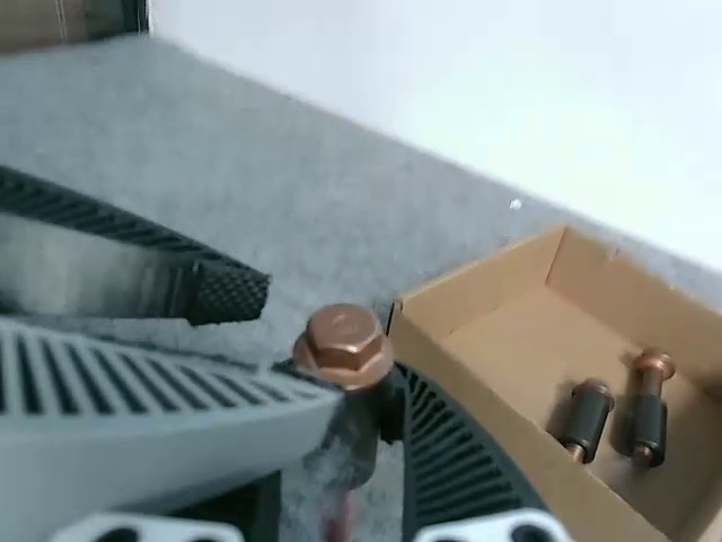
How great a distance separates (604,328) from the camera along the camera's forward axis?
1.072ft

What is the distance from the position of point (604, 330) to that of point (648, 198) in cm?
15.9

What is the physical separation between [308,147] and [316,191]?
8.7 centimetres

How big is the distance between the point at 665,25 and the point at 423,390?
0.378 m

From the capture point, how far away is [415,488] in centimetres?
8.5

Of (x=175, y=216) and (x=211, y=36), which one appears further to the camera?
(x=211, y=36)

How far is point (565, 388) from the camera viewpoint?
0.279 m

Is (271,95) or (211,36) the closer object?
(271,95)

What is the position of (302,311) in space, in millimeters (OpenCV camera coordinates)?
(-42, 23, 300)

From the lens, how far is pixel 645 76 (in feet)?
1.264

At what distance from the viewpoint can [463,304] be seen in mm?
289

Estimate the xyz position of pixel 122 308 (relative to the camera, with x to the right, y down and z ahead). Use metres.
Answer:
(-0.041, 0.006, 0.082)

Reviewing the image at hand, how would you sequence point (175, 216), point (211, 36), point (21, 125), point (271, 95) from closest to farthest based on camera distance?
point (175, 216) → point (21, 125) → point (271, 95) → point (211, 36)

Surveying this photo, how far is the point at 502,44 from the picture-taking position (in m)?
0.437

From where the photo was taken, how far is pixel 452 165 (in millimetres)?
505

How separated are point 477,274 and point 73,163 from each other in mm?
325

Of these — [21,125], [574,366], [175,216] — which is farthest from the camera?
[21,125]

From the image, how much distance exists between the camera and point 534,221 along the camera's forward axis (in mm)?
437

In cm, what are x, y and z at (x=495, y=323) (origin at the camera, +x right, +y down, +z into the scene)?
(7.5, 3.2, 31.3)

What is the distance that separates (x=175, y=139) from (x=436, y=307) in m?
0.314

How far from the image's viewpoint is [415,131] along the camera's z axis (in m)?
0.522

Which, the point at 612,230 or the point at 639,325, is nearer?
the point at 639,325

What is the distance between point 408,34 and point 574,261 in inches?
11.12
